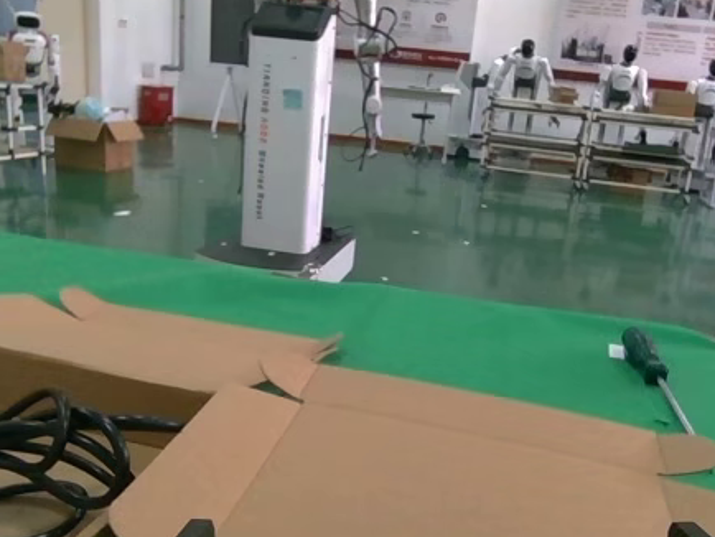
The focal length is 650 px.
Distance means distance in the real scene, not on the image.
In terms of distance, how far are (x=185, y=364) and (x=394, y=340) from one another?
0.795 feet

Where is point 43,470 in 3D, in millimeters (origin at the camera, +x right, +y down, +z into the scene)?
(-176, 113, 369)

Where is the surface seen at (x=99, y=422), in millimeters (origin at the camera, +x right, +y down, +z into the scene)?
(-153, 92, 391)

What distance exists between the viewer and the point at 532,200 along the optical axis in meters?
5.23

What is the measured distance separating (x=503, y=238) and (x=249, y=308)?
3.56 meters

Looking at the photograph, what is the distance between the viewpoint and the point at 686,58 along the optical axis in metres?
5.84

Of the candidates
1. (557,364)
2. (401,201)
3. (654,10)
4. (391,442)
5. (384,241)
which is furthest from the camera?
(654,10)

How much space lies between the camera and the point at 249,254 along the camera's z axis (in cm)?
256.6

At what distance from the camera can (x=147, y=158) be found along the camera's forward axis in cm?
558.4

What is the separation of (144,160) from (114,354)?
5.32m

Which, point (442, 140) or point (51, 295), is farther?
point (442, 140)

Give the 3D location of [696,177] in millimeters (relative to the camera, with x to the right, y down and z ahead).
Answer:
(3085, -835, 5699)

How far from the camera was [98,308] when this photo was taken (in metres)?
0.70

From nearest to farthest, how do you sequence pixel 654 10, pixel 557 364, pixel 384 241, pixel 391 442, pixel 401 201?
1. pixel 391 442
2. pixel 557 364
3. pixel 384 241
4. pixel 401 201
5. pixel 654 10

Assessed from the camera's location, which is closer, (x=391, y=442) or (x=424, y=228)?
(x=391, y=442)

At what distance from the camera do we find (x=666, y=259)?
395.6 centimetres

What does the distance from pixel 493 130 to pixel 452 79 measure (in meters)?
0.72

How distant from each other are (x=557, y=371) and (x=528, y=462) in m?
0.22

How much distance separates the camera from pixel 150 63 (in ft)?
22.40

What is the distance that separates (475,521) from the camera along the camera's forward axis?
14.45 inches

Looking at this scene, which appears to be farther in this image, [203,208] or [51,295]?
[203,208]

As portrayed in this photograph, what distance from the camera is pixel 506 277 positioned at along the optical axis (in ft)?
11.22

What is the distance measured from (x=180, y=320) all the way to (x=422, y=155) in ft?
19.39
